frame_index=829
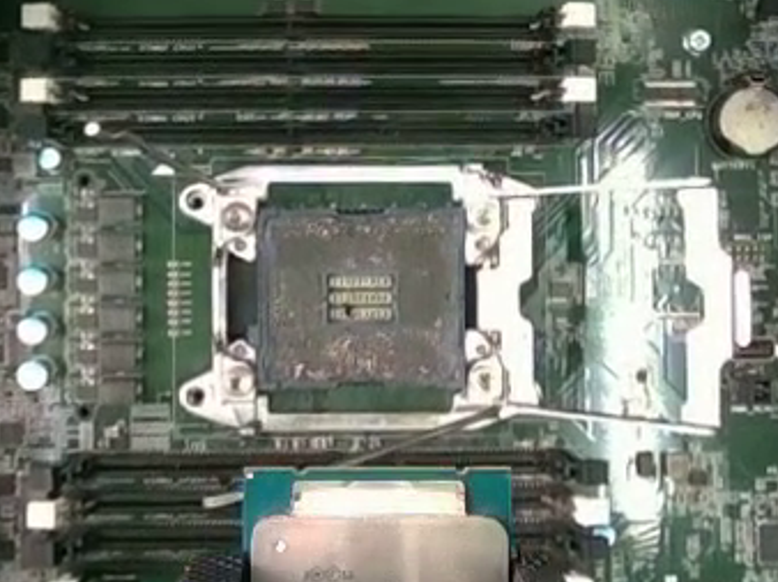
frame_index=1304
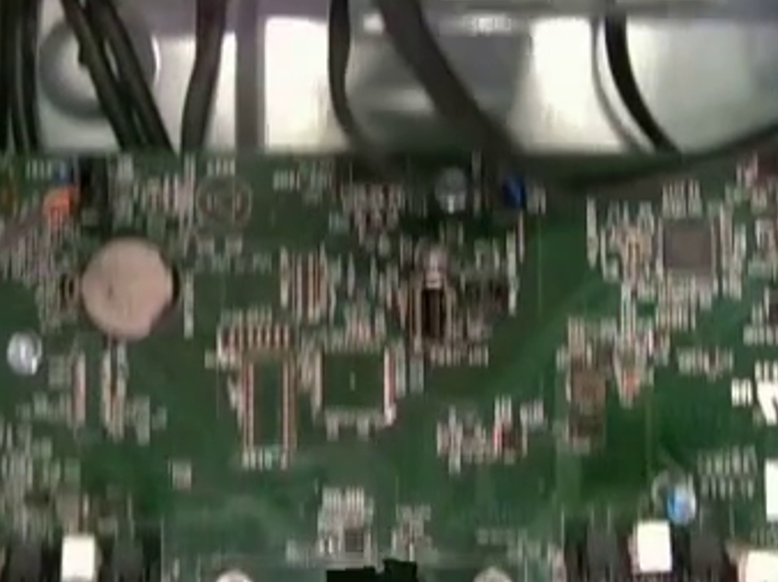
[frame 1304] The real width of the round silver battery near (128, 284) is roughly 2.0 centimetres.
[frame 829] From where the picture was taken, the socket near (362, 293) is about 26.0 centimetres away.
